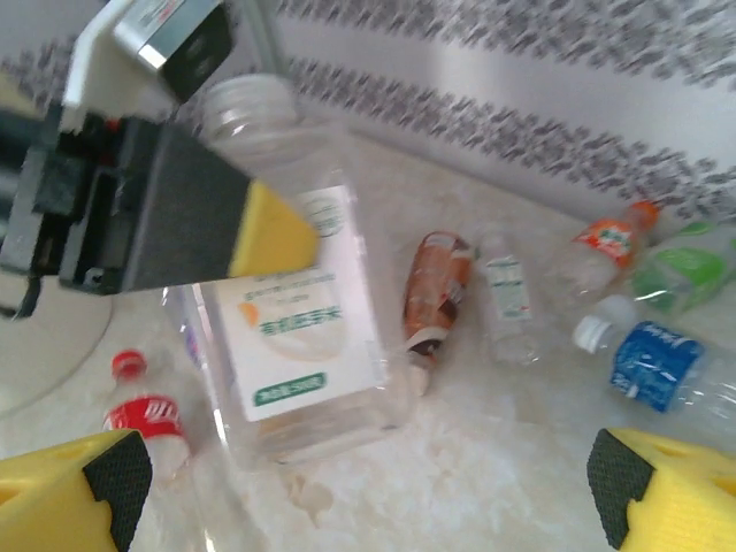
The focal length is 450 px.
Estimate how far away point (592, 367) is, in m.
0.41
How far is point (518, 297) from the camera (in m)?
0.40
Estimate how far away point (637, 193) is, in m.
0.48
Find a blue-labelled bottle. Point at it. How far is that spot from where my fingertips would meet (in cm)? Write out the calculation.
Where the fingertips would meet: at (371, 451), depth ≈ 9.3 cm
Blue-labelled bottle: at (650, 361), depth ≈ 34.0 cm
Ahead = object depth - fingertip depth = 34.0 - 9.3 = 24.7 cm
Right of the fingertips ≈ 21.3 cm
Down from the fingertips ≈ 2.6 cm
Straight-line distance = sqrt(ahead^2 + right^2 + down^2) = sqrt(24.7^2 + 21.3^2 + 2.6^2) = 32.7 cm
